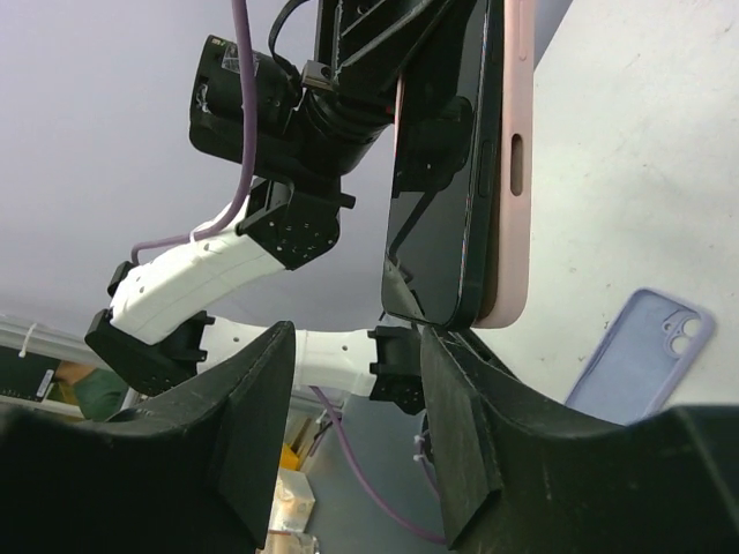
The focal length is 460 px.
Determine whether the pink phone case near (514, 225) is within 5 inches of the end-effector fingertips. yep
With respect to the gripper, is the black phone located on the left or on the right? right
From the tips of the fingers, how far forward along the approach axis is the black phone? Report lengths in inches. 2.7
